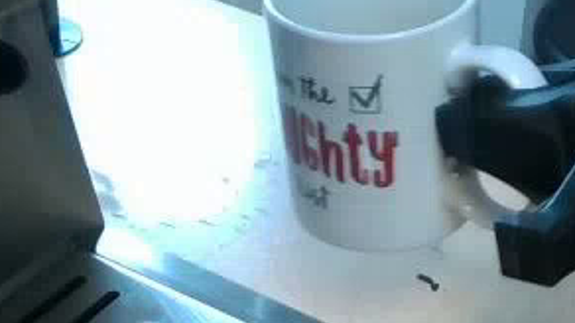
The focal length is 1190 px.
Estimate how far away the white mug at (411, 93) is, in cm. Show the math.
Actual size: about 10.0 cm
Endpoints: (282, 113), (543, 74)
Size in the image = sqrt((543 - 282)^2 + (113 - 74)^2) = 264 px
Distance from the camera = focal length * actual size / size in the image = 1190 * 10.0 / 264 = 45.1 cm
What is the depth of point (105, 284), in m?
0.441
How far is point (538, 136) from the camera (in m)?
0.406
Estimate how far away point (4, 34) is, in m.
0.312
